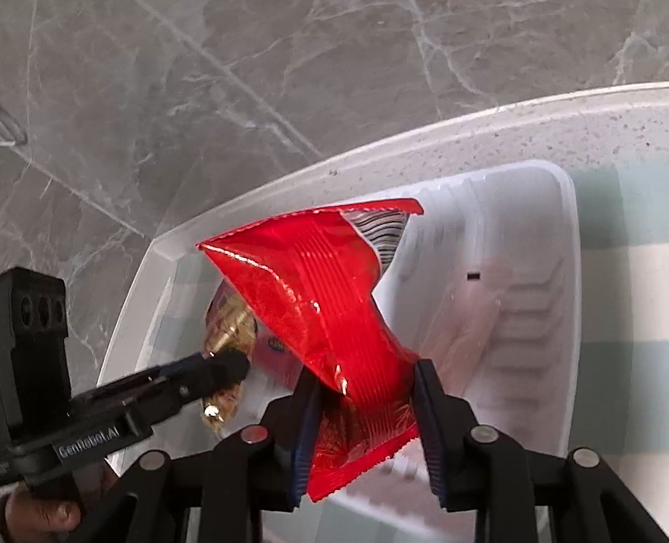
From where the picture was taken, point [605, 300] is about 13.2 cm away.
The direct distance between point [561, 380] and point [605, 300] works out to 5.7 cm.
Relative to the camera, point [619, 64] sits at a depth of 10.3 cm.
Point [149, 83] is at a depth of 21.7 cm.
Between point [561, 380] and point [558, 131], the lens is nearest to point [561, 380].
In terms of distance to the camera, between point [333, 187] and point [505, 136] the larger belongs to point [333, 187].
